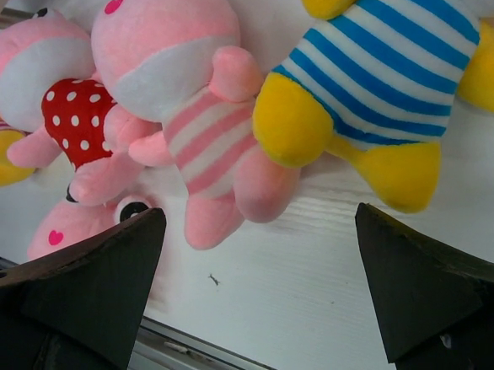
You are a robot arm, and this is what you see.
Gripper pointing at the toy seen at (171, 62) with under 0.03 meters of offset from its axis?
no

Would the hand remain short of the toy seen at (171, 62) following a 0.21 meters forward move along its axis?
no

